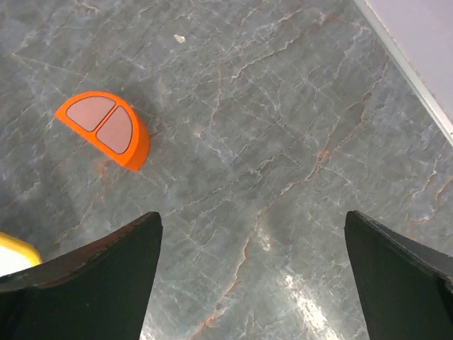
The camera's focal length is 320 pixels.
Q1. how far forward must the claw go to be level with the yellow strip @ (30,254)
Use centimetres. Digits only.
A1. 1.3

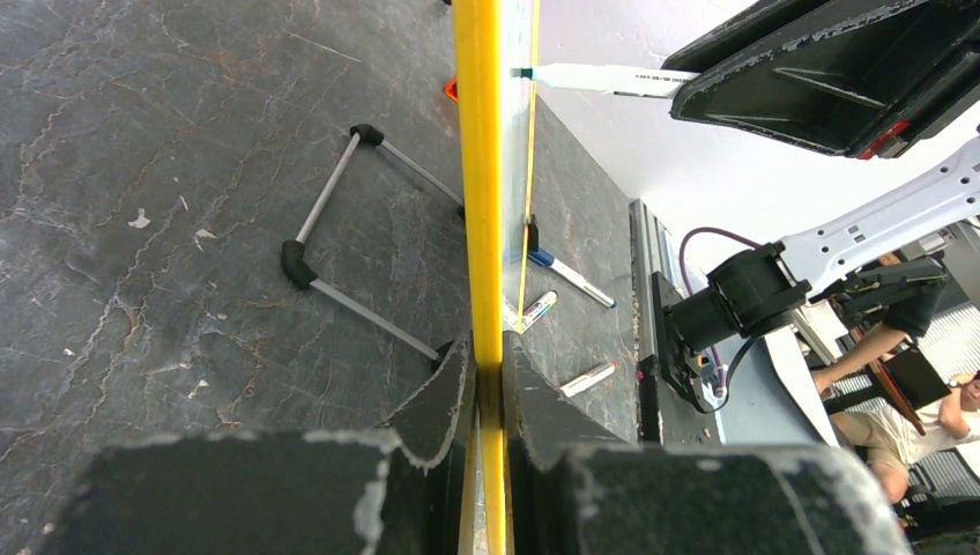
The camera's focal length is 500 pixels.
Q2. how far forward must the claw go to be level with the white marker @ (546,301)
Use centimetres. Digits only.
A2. 16.6

